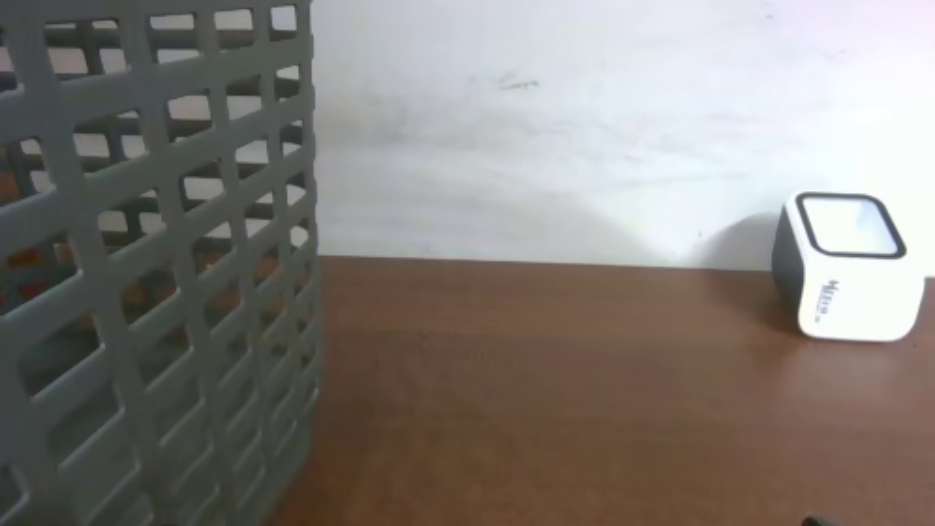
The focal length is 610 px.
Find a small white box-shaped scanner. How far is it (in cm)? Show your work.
Position in the image: (843, 269)
Edge pixels: (772, 263), (918, 270)
Size in the image = √((918 - 772)² + (270 - 263)²) = 146 px
True size ≈ 11.8 cm
Depth = focal length · true size / size in the image = 610 · 11.8 / 146 = 49.3 cm
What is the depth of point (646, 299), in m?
0.558
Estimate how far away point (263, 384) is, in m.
0.286
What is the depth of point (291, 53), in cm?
25.2
